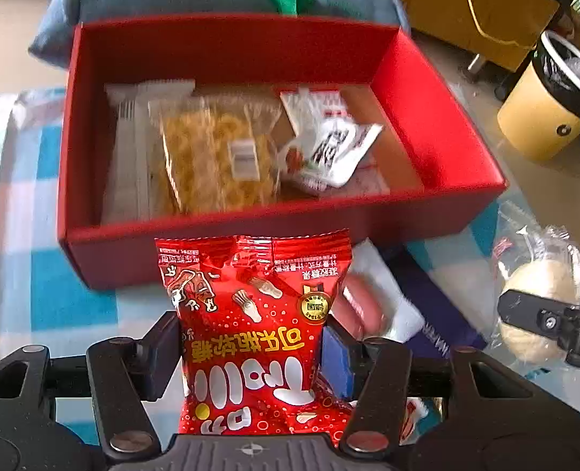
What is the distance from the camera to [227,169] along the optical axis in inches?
9.39

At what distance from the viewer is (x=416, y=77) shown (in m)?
0.325

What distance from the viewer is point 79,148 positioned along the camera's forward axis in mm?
210

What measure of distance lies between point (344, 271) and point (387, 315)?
108mm

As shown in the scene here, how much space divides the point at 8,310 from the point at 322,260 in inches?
7.67

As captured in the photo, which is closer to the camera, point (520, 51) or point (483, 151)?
point (483, 151)

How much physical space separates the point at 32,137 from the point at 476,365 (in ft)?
1.041

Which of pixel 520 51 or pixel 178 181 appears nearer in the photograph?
pixel 178 181

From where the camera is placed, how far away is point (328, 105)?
33.2 cm

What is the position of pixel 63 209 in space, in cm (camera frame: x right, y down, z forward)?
(-10.7, -1.2, 16.9)

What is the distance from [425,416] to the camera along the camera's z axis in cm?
23.5

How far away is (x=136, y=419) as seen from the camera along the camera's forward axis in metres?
0.065

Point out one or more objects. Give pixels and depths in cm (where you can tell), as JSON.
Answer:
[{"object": "red Trolli gummy packet", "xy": [254, 329], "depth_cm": 14.2}, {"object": "red box", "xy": [199, 227]}, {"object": "pastry", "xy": [544, 278], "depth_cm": 17.9}, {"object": "yellow snack bag", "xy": [218, 159], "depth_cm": 23.9}]

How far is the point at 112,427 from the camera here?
0.061 metres

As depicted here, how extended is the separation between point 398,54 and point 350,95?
2.44 inches

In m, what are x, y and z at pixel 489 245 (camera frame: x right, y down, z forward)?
(0.176, 0.009, 0.323)

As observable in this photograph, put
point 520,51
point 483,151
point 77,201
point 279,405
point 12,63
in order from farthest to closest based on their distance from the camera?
point 520,51, point 12,63, point 483,151, point 77,201, point 279,405

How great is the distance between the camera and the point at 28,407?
0.197ft
